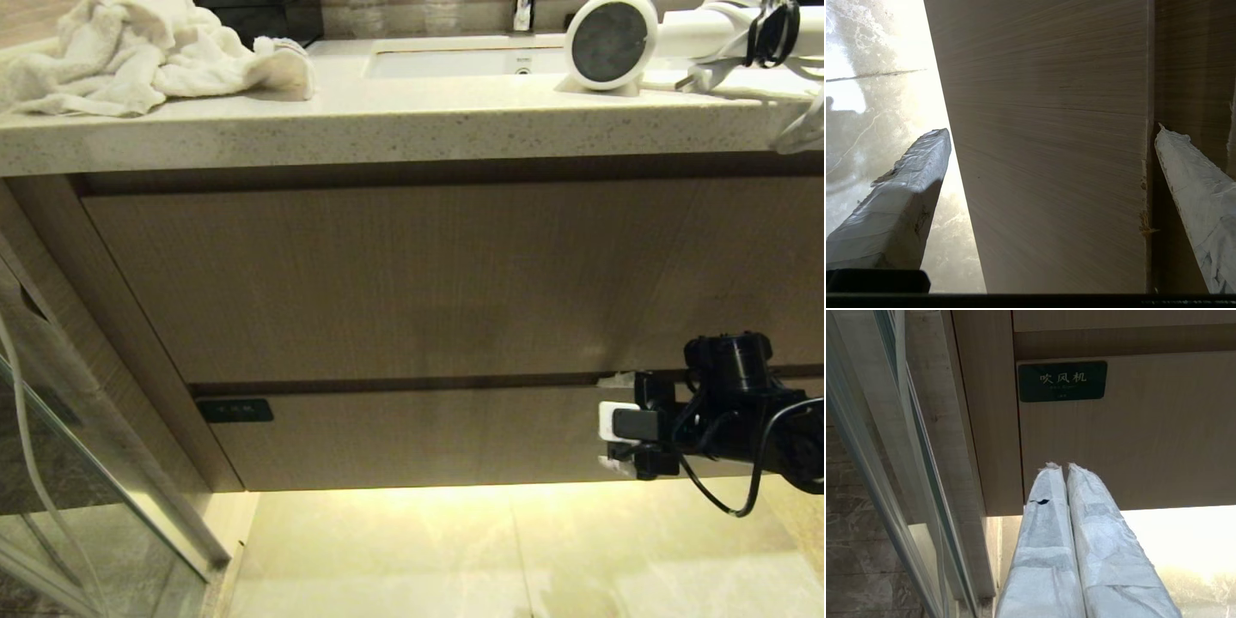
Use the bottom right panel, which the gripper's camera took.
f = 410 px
The physical width of the label at (1061, 381) comes out to 4.7 centimetres.
The length of the label at (1061, 381) is about 10.2 centimetres.
